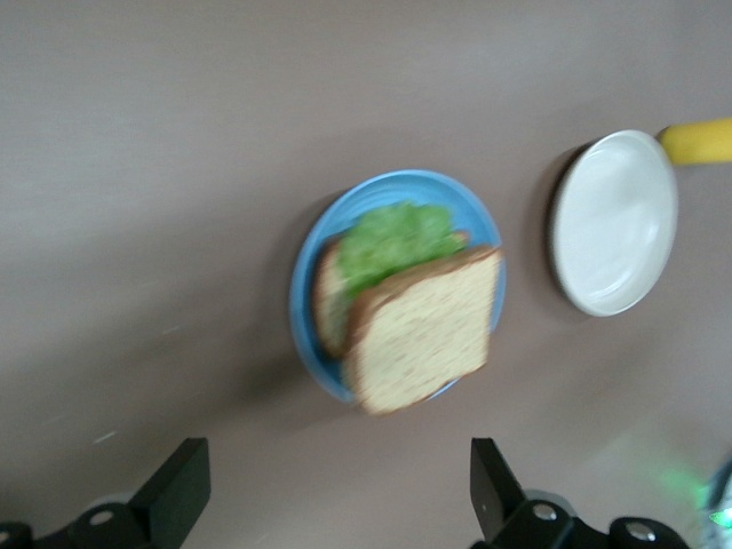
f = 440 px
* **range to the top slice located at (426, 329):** 33.1 centimeters
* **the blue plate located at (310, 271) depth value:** 34.3 centimeters
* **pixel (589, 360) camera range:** 53.1 centimeters
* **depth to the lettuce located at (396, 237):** 34.8 centimeters
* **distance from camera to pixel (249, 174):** 31.9 centimeters
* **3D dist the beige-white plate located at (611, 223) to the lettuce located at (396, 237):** 29.4 centimeters
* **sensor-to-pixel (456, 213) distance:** 38.4 centimeters
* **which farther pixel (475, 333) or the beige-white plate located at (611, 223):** the beige-white plate located at (611, 223)
